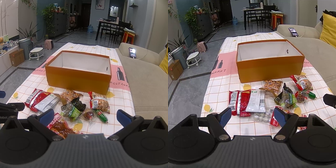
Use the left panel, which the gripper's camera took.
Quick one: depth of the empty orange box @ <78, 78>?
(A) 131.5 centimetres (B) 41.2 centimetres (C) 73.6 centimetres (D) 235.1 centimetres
(B) 41.2 centimetres
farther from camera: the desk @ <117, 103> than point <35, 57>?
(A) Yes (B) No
(B) No
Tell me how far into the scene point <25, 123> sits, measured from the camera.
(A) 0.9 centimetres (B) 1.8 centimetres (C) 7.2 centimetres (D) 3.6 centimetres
(C) 7.2 centimetres
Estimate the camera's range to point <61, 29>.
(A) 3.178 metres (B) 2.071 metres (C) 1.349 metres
(A) 3.178 metres
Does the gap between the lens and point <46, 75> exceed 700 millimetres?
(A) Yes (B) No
(B) No
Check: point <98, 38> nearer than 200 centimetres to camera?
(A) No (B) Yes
(A) No
